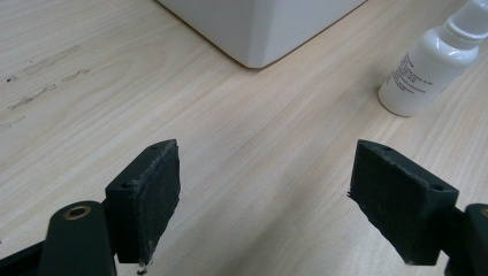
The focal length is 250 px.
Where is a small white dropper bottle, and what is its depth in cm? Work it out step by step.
Position in the image: (428, 63)
Edge pixels: (420, 38), (458, 76)
Apparent size = √((458 - 420)² + (76 - 38)²) = 54 px
Physical size ≈ 3.0 cm
Depth = focal length × physical size / apparent size = 250 × 3.0 / 54 = 13.9 cm
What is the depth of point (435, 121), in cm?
17.8
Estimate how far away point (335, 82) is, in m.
0.189
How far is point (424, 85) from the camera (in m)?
0.150
